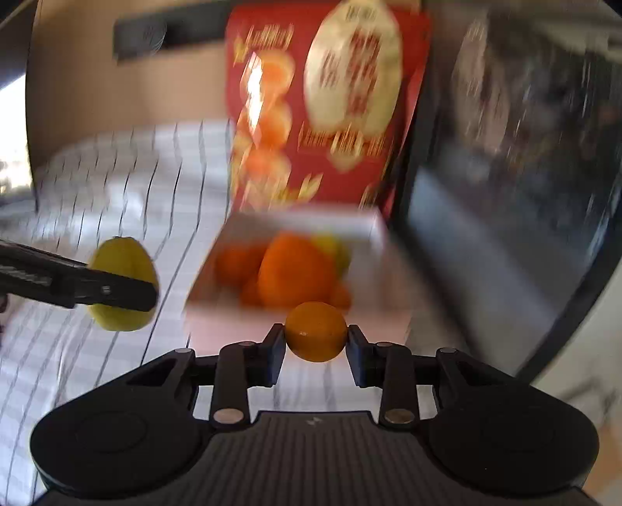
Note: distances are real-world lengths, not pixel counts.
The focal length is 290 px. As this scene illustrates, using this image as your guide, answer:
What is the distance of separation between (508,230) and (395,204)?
0.20 metres

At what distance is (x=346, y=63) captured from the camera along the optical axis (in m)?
0.29

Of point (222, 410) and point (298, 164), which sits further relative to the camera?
point (298, 164)

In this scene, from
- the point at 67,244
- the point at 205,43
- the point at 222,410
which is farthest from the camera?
the point at 67,244

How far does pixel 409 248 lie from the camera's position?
40.7 centimetres

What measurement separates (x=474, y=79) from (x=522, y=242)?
0.19 m

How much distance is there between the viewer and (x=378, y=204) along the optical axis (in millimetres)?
394

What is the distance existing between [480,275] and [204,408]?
27.9cm

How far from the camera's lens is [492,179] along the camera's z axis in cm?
29.5

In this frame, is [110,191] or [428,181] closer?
[428,181]

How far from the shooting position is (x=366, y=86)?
0.988 feet

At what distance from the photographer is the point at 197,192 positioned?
1.482 feet

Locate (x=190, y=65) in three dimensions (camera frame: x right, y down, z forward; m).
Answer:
(-0.206, -0.322, 0.362)

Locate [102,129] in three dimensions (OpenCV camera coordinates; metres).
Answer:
(-0.407, -0.253, 0.398)

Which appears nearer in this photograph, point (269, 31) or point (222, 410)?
point (222, 410)

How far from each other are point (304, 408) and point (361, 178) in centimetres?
28.2

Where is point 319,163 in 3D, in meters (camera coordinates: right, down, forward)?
(0.005, -0.128, 0.361)

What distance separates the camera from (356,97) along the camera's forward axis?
1.016 feet

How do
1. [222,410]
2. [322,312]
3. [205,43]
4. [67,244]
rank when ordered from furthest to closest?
[67,244]
[205,43]
[322,312]
[222,410]

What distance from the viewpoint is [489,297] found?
0.736 ft

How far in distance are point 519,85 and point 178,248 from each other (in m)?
0.49

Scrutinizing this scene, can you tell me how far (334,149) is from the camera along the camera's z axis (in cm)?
34.8
